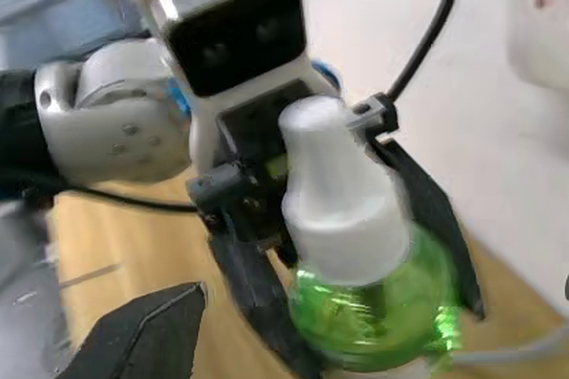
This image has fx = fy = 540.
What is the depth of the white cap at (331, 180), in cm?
13.3
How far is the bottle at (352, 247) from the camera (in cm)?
14.9
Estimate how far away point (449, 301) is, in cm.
14.8
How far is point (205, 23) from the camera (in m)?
0.144
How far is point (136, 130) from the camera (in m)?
0.249
